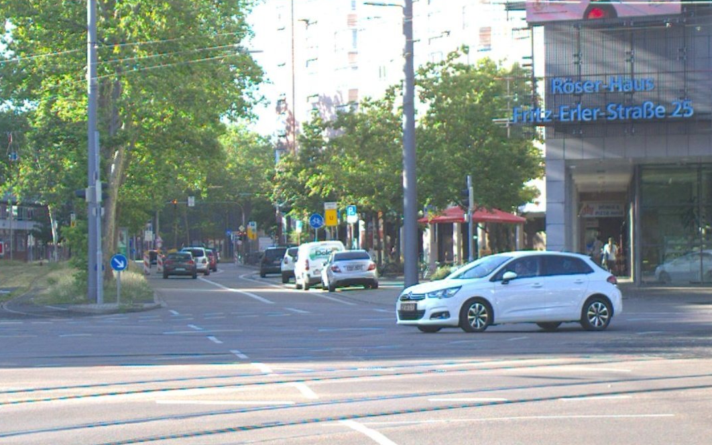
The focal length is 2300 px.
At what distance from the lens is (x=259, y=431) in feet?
65.0

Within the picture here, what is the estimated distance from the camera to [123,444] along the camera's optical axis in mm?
18649

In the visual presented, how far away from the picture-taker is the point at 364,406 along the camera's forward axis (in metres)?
22.4

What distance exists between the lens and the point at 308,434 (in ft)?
63.0

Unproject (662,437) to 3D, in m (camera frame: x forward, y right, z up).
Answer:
(18.65, 2.48, -1.73)

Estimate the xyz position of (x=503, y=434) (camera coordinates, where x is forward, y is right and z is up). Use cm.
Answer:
(1872, 120, -172)

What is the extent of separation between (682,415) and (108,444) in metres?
5.37

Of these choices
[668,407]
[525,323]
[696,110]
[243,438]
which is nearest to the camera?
[243,438]

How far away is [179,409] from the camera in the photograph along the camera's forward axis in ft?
73.1

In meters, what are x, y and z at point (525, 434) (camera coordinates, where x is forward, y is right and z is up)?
(18.88, 1.39, -1.73)

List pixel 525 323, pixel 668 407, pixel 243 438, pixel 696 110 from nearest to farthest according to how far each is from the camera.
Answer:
pixel 243 438 < pixel 668 407 < pixel 525 323 < pixel 696 110

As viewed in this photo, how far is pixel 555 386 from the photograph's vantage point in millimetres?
25605

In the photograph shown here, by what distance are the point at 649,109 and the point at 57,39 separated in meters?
17.1

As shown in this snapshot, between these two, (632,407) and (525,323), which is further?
(525,323)

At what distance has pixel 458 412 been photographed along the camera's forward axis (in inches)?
858

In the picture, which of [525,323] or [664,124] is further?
[664,124]

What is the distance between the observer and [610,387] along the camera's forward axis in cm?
2511

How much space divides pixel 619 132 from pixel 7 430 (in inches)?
1804

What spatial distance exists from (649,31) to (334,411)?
42.6 m

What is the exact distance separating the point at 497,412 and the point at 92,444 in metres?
4.44

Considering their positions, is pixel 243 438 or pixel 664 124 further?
pixel 664 124

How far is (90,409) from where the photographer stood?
22134 millimetres

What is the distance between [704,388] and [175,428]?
7.36 metres
